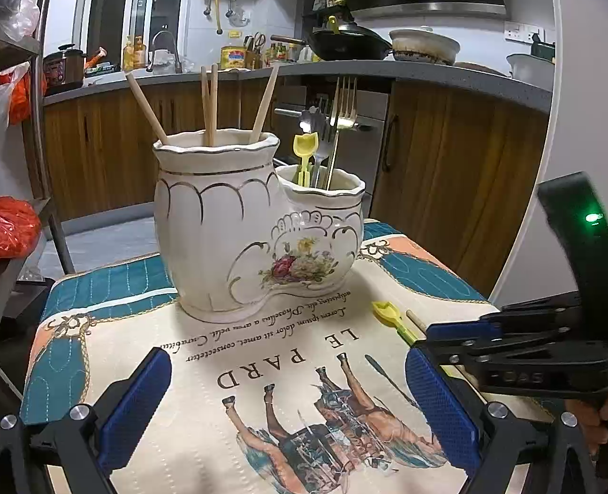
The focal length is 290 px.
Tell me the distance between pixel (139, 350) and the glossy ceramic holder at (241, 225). Around 116 mm.
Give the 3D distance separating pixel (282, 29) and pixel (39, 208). 1831 mm or so.
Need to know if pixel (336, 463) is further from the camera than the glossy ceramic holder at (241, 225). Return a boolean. false
